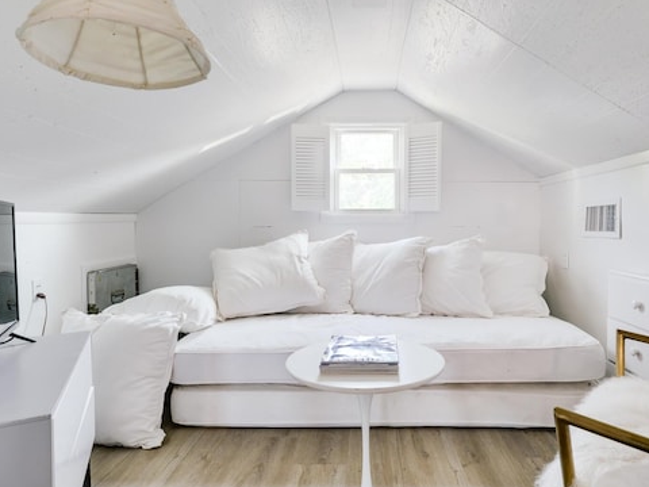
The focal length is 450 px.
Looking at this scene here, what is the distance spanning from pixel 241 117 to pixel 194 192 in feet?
3.53

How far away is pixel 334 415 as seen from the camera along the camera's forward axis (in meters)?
2.39

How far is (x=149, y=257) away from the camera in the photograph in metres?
3.67

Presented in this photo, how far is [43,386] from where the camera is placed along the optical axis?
4.68 ft

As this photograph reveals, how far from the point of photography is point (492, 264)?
303 cm

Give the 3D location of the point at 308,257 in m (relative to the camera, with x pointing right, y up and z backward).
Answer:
(-0.10, -0.10, -3.14)

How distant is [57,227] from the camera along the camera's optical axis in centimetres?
270

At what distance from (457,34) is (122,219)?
2675 millimetres

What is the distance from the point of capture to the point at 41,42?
913 mm

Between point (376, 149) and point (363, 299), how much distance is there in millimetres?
1284

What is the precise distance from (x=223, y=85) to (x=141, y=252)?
1.93 m

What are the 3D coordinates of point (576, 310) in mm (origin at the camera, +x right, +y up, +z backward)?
(1632, -433, -2813)

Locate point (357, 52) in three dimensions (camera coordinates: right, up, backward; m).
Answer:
(0.20, 1.11, -2.60)

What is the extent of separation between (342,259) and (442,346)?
1.00 metres

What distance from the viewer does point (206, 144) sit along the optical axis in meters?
2.92

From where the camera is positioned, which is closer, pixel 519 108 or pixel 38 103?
pixel 38 103

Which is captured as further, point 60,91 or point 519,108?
point 519,108

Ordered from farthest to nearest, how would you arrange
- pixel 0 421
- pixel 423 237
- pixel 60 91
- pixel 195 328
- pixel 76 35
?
pixel 423 237
pixel 195 328
pixel 60 91
pixel 0 421
pixel 76 35

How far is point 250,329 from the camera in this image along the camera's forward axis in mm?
2611

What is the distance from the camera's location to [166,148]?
8.67ft

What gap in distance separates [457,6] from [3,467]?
2091 mm

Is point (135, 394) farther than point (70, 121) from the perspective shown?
Yes

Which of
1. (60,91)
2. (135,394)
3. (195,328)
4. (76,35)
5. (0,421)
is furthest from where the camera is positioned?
(195,328)
